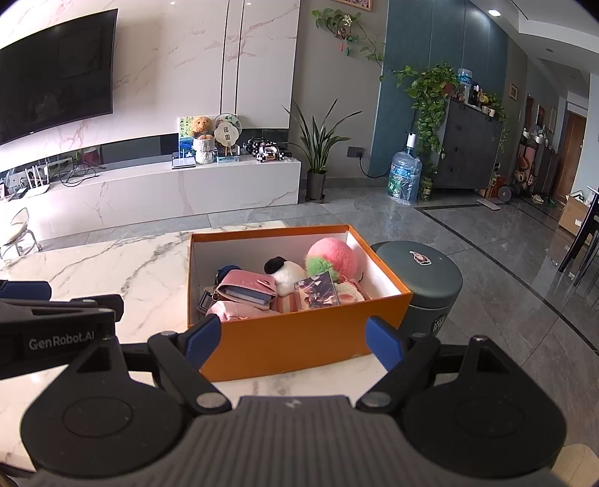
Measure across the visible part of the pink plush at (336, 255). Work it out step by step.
Real size ≈ 7.9 cm
Endpoints: (312, 246), (357, 264)
Size in the image = sqrt((357 - 312)^2 + (264 - 246)^2) = 48 px
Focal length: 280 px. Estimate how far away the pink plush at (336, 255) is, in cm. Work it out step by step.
Depth = focal length * real size / size in the image = 280 * 7.9 / 48 = 46.1 cm
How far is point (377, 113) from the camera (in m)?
2.052
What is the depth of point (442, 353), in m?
0.081
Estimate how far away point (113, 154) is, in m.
1.483
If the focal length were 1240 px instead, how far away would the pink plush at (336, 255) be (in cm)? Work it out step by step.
Depth = focal length * real size / size in the image = 1240 * 7.9 / 48 = 204.1 cm
